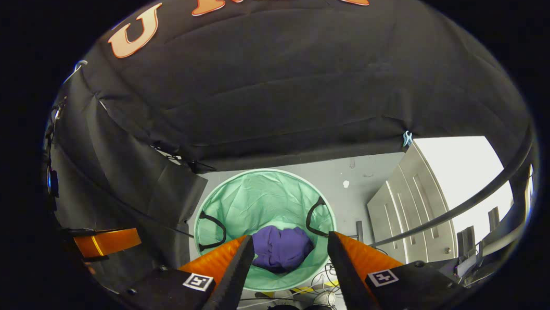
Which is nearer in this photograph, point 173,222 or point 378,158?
point 173,222

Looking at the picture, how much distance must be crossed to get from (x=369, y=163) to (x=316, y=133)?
464mm

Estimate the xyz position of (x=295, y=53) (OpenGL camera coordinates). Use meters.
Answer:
(0.067, 0.434, -0.513)

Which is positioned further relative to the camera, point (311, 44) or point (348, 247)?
point (311, 44)

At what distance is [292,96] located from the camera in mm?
678

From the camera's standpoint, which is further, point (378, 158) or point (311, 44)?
point (378, 158)

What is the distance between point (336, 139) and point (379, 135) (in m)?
0.297

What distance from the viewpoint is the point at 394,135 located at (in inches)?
34.80

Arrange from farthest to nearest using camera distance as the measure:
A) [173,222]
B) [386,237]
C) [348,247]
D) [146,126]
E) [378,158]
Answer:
[378,158] → [173,222] → [146,126] → [386,237] → [348,247]

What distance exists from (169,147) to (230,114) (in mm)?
468

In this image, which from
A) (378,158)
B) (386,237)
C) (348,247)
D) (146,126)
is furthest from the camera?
(378,158)

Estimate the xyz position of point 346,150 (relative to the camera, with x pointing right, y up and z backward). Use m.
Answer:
(0.454, 0.036, -0.995)

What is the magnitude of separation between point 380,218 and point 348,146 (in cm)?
54.7

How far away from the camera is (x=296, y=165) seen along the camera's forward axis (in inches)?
42.86

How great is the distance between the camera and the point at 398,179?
44.0cm

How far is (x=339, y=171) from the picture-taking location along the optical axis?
3.269 feet

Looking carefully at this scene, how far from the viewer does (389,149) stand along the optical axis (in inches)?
38.32

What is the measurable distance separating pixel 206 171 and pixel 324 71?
104.3 cm

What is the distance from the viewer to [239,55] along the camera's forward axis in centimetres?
50.3

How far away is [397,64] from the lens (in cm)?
49.1

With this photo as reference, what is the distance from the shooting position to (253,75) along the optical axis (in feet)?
1.910

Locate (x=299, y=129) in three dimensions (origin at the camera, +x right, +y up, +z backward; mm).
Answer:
(127, 151, -844)

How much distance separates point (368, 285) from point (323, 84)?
28.68 inches
